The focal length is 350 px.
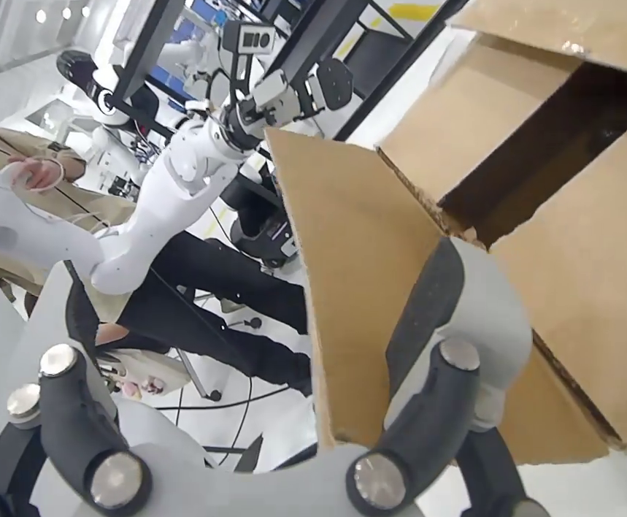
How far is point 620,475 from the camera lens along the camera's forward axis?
262 millimetres

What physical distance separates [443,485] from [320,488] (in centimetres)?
35.3

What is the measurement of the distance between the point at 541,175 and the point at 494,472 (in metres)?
0.29

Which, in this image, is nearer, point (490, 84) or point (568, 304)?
point (568, 304)

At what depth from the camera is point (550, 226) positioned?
0.20 m

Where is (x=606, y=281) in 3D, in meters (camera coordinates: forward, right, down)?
(0.171, 0.131, 0.011)

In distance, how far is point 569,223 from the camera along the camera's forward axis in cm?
19.3

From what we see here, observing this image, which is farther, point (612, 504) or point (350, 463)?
point (612, 504)

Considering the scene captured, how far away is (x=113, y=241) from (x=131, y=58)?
418 millimetres

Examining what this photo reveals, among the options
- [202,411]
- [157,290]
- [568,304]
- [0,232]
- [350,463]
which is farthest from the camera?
[202,411]

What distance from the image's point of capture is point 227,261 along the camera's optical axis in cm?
104.5

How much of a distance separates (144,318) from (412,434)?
36.73 inches

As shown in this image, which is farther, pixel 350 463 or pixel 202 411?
pixel 202 411

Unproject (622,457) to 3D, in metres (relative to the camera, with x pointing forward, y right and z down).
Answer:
(0.266, 0.213, 0.137)

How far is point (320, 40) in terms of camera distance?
2.408 ft

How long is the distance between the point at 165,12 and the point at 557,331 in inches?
34.06

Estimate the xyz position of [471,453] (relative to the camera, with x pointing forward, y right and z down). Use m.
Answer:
(0.083, 0.033, 0.042)

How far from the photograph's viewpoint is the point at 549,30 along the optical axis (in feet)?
0.77

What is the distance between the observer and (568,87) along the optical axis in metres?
0.24

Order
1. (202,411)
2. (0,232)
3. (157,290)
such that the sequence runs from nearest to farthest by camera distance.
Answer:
(0,232)
(157,290)
(202,411)

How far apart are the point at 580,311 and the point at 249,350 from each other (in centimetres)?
97.5

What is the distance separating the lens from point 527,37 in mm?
244

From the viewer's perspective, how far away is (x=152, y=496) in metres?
0.06
